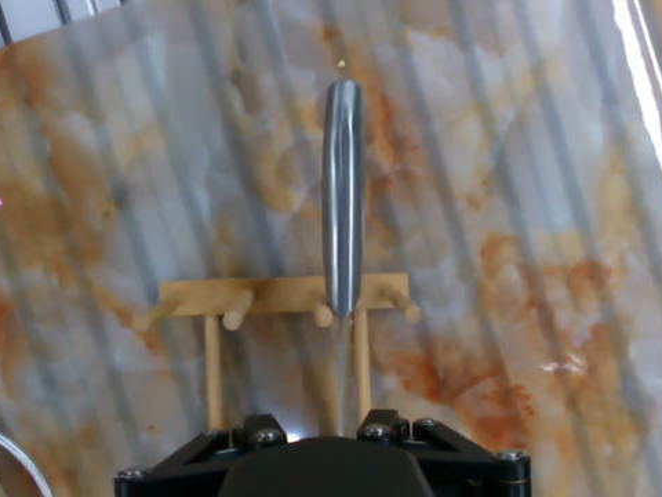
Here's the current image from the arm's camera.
> Estimate the camera's range to the point at (87, 82).
399 mm
> What's the distance from my viewpoint to the point at (240, 257)?
406 mm
> Tell me the distance from the viewpoint to the point at (97, 318).
403 mm
> Depth to the point at (622, 359), please.
418 mm
